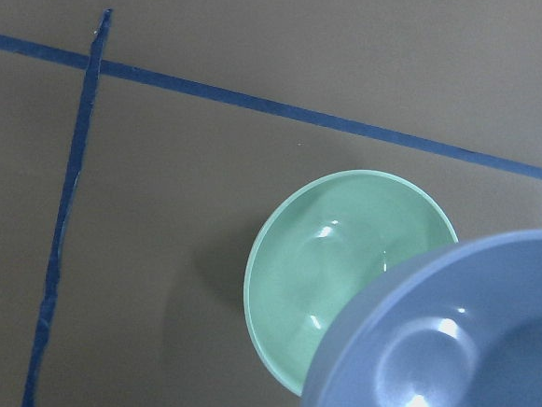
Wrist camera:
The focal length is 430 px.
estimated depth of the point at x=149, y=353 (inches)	12.2
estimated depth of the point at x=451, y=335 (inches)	7.9
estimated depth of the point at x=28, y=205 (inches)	11.4
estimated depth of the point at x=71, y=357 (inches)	11.7
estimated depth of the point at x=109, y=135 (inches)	11.8
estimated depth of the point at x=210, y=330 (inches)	12.6
